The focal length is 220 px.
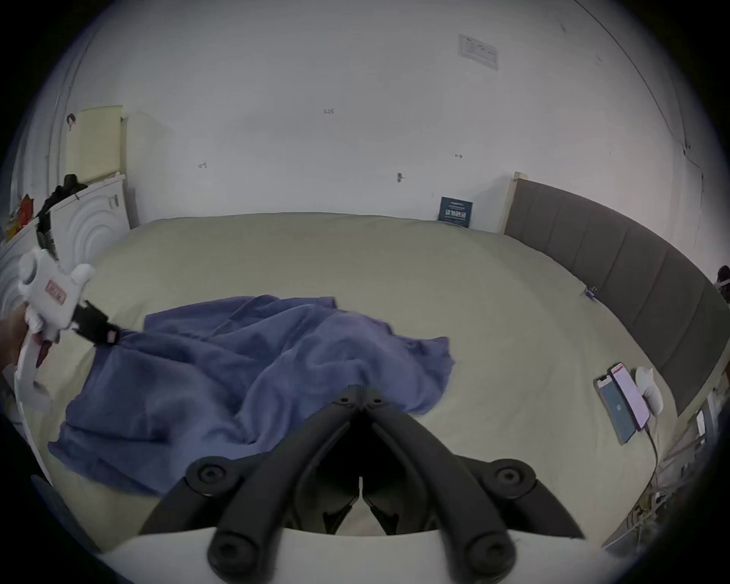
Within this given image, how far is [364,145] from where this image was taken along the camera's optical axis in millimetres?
804

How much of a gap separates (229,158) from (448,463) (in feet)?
3.94

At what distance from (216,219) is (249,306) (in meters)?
0.83

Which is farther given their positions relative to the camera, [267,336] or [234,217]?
[234,217]

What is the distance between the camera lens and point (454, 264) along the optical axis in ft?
1.71

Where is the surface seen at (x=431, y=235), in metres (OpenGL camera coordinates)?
(0.232, 0.198, -0.719)

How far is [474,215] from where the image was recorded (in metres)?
0.99

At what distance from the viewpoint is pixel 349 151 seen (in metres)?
0.82

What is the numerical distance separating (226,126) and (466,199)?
1.24 metres

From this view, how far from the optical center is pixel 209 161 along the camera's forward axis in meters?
0.76

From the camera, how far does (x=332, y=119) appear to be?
0.73 m

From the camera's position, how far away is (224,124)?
0.67 metres

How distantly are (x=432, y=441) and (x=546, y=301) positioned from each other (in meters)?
0.53

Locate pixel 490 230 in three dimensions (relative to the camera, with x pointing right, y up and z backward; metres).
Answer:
(0.688, 0.342, -1.031)

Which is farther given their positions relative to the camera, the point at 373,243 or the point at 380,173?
the point at 380,173

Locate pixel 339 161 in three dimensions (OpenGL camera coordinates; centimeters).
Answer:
(-11.3, 57.4, -83.6)

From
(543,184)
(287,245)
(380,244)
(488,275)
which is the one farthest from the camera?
(543,184)

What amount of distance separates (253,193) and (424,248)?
82.6 centimetres

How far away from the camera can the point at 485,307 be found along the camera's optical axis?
0.37m

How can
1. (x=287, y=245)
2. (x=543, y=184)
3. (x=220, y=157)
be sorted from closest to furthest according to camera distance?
(x=287, y=245) → (x=543, y=184) → (x=220, y=157)

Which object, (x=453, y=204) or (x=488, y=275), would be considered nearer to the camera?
(x=488, y=275)

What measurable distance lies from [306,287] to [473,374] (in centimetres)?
30.0

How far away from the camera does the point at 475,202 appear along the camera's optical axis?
950 mm
